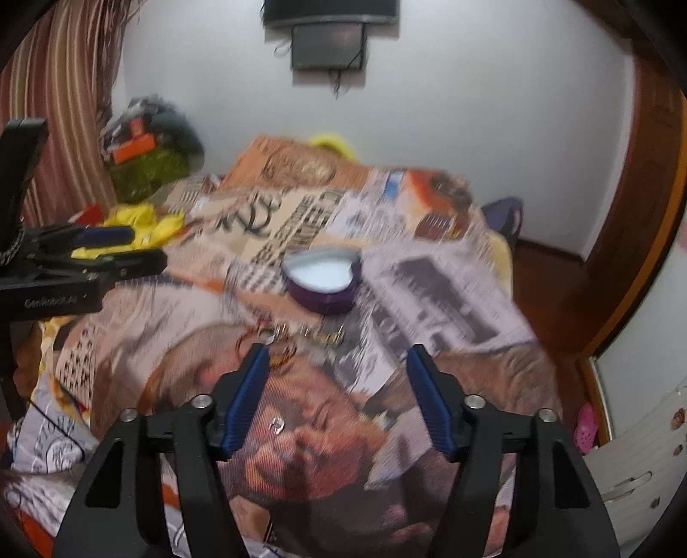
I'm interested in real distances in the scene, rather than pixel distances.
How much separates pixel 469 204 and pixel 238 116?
1477 millimetres

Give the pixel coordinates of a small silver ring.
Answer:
[276, 426]

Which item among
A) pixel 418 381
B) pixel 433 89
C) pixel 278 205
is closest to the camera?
pixel 418 381

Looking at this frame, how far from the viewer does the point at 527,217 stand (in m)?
1.424

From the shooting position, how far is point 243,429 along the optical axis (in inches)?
2.92

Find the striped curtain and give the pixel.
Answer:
(69, 107)

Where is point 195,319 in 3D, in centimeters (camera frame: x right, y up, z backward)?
(-14.3, -3.7, -24.4)

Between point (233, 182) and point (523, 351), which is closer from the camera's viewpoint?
point (523, 351)

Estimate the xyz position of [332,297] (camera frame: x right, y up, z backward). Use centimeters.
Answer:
(-0.3, -1.4, -27.1)

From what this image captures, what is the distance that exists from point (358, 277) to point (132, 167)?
1711mm

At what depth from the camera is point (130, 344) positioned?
220mm

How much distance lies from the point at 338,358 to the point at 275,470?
12.1 cm

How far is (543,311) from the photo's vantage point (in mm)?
1158

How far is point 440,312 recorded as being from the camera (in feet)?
0.933

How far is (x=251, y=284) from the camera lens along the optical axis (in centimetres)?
33.0

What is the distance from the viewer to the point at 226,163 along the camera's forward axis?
1595 mm

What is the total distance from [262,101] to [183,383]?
165.5 centimetres

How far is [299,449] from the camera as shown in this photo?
0.164 meters

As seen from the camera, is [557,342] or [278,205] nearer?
[278,205]
